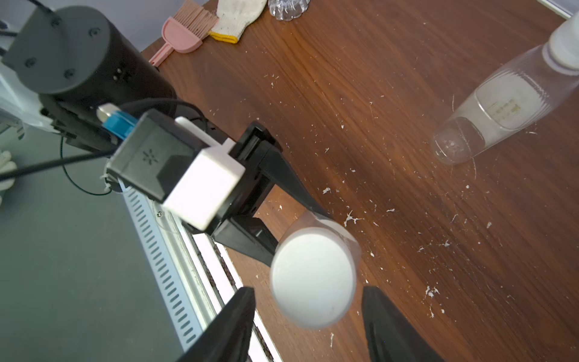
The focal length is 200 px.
**Could you estimate how far the point at (305, 121) is from the camera? (in cm)**
38.8

**Is it more than 20 centimetres from the camera to the point at (129, 221)?**
Yep.

**Could you estimate how far the point at (289, 182) is from the camera? (in cm)**
17.1

**what is distance of the point at (458, 12) to the camera
(in cm)**
41.1

**Work out how far the point at (357, 50) is from the camera's viewpoint. (in cm)**
41.5

